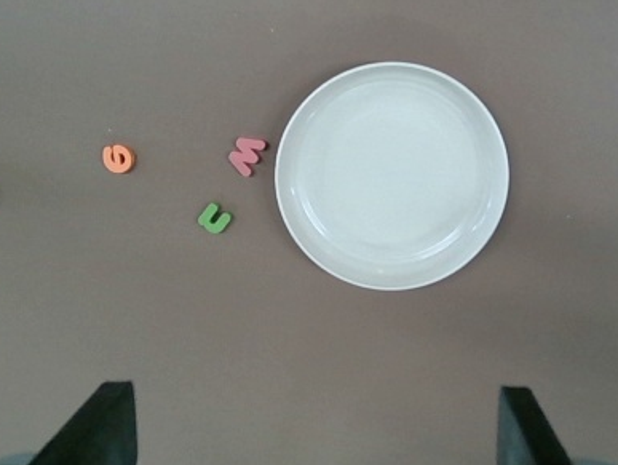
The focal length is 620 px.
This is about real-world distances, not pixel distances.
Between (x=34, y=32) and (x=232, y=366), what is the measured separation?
0.352 metres

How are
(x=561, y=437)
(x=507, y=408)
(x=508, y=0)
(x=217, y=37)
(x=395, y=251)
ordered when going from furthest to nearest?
1. (x=561, y=437)
2. (x=395, y=251)
3. (x=217, y=37)
4. (x=508, y=0)
5. (x=507, y=408)

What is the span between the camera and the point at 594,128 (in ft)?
1.664

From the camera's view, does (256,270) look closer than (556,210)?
No

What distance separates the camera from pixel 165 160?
56.3 centimetres

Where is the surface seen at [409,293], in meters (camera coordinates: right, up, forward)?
(0.094, -0.056, 0.574)

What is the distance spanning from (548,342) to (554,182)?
0.505ft

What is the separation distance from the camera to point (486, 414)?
602 mm

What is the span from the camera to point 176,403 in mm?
638

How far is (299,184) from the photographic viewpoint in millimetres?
543

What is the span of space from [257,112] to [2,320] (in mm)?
326

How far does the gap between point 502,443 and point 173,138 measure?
0.462m

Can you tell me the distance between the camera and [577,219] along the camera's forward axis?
0.534m

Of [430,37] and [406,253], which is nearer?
[430,37]

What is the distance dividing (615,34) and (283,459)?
506 millimetres

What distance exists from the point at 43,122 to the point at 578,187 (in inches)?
18.86

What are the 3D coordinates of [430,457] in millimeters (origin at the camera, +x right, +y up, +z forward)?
(121, -222, 624)

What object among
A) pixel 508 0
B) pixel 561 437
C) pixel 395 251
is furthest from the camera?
pixel 561 437

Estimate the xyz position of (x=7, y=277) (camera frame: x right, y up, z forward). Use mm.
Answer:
(-285, -41, 617)

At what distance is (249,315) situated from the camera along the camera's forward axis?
600 mm

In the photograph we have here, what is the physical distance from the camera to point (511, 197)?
534 mm

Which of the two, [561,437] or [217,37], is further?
[561,437]

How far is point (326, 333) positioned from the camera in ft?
1.956
